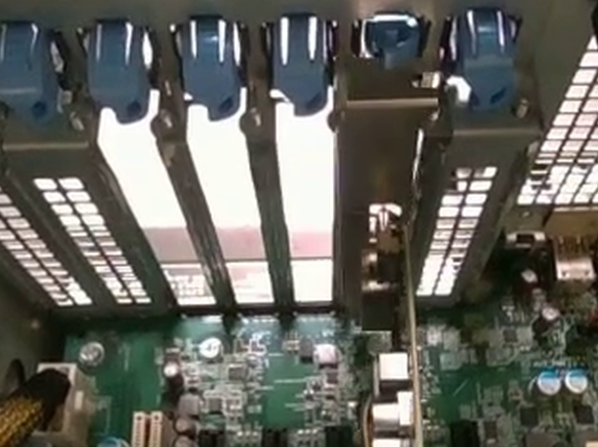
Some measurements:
Compute the real length of the blue latch located at (117, 69).
2 centimetres
